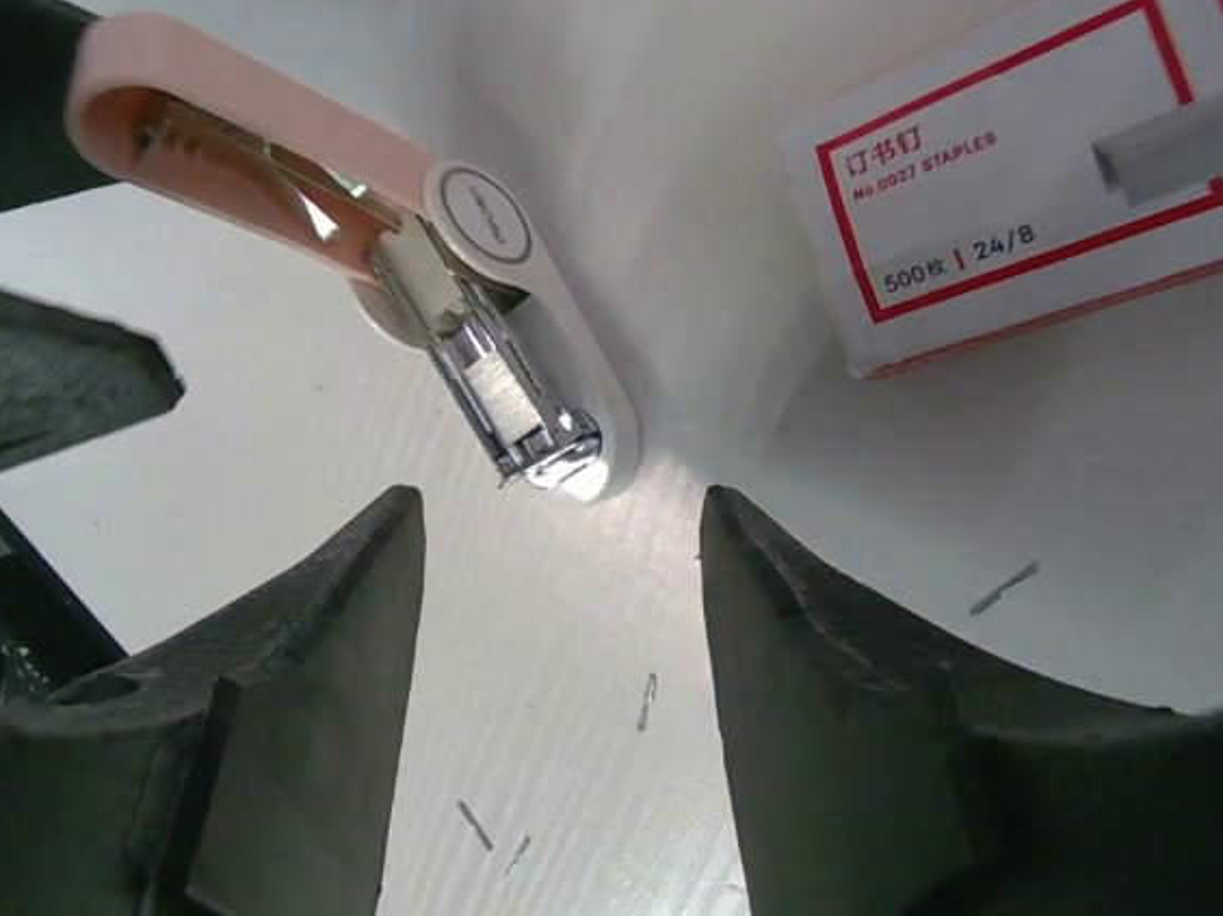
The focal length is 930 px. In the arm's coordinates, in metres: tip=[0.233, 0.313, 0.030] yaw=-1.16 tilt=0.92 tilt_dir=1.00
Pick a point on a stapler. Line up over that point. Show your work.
Stapler: pixel (405, 245)
Where the gripper would land: (640, 474)
Gap right in the image ≈ -0.038 m
Gap up in the image ≈ 0.041 m
Image right, in the arm's axes = (cos(yaw), sin(yaw)) = (cos(-1.16), sin(-1.16)) = (0.399, -0.917)
Image up, in the arm's axes = (-sin(yaw), cos(yaw)) = (0.917, 0.399)
Move = gap right × image right + gap up × image up = -0.038 × (0.399, -0.917) + 0.041 × (0.917, 0.399) = (0.022, 0.051) m
Target = tip + move = (0.233, 0.313) + (0.022, 0.051) = (0.255, 0.364) m
Distance to move = √(0.022² + 0.051²) = 0.056 m
Lined up to begin with (within 0.02 m)? 0.056 ≥ 0.02, so no
